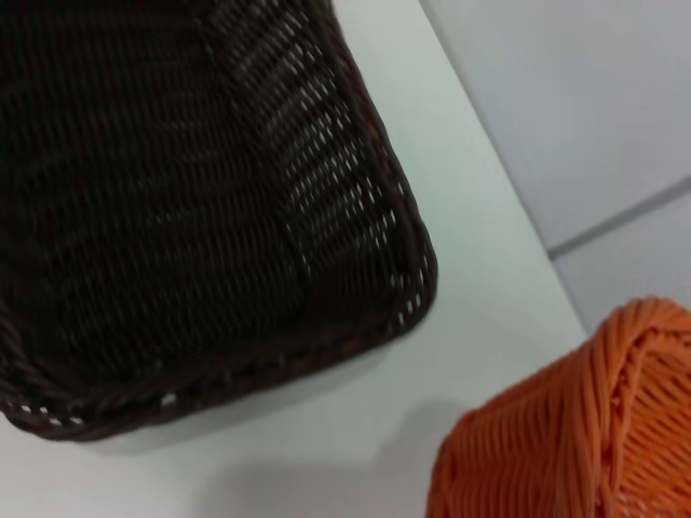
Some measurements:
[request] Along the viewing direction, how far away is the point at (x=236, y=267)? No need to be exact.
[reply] About 36 cm from the camera.
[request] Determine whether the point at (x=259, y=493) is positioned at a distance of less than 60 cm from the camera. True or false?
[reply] true
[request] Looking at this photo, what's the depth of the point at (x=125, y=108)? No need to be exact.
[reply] It's 36 cm away.
